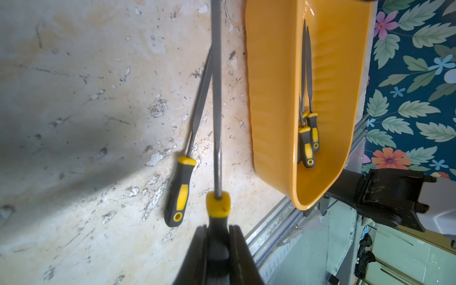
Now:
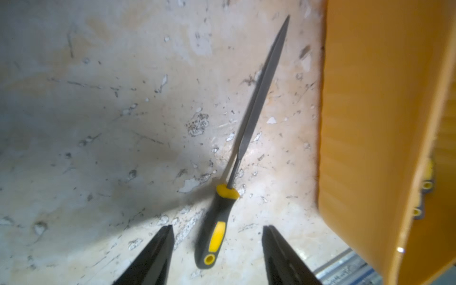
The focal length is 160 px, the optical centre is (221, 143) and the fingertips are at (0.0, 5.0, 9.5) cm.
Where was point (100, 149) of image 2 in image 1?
[70, 130]
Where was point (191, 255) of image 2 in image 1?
[161, 221]
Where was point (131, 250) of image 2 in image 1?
[105, 223]
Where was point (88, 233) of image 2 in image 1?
[60, 212]
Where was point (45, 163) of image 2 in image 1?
[13, 145]
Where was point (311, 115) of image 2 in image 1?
[242, 101]
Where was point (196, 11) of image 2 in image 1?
[150, 19]
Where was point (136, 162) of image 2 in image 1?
[106, 140]
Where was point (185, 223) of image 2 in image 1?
[154, 192]
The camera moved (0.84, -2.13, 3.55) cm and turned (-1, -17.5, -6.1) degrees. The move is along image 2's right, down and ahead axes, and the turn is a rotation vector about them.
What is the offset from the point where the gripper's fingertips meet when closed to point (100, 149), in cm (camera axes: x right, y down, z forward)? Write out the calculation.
Same point in image 1: (70, 130)
Lens distortion: small
With the camera's turn undone = (70, 130) rotated by (1, 17.5, 6.1) degrees = (145, 119)
Disparity in x = 145 - 100 = 45 px
Pixels from centre = 145 - 221 = -76 px
Depth = (focal length * move right - pixels from centre * move ahead) / disparity = (160 * 0.84 - (-76) * 3.55) / 45 = (134.4 - (-269.8)) / 45 = 404.2 / 45 = 9.0 cm
Right of the camera = (x - centre x) * depth / focal length = (100 - 221) * 9.0 / 160 = -6.8 cm
Down from the camera = (y - centre y) * depth / focal length = (149 - 143) * 9.0 / 160 = 0.3 cm
Offset = (right, down, depth) - fingertips = (-6.8, 0.3, 9.0) - (0.0, 5.0, 9.5) = (-6.8, -4.7, -0.5) cm
Would the fingertips close on that exact spot? no
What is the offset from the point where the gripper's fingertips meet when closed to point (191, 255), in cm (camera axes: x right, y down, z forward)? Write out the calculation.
Same point in image 1: (161, 221)
Lens distortion: small
With the camera's turn undone = (161, 221) rotated by (1, 17.5, 6.1) degrees = (206, 209)
Disparity in y = 209 - 255 = -46 px
Pixels from centre = 209 - 143 = 66 px
Depth = (focal length * move down - pixels from centre * move ahead) / disparity = (160 * (-2.13) - 66 * 3.55) / (-46) = (-340.8 - 234.3) / (-46) = -575.1 / (-46) = 12.5 cm
Right of the camera ≈ -2.4 cm
Down from the camera ≈ 8.3 cm
Offset = (right, down, depth) - fingertips = (-2.4, 8.3, 12.5) - (0.0, 5.0, 9.5) = (-2.4, 3.3, 3.0) cm
Would the fingertips close on that exact spot? no
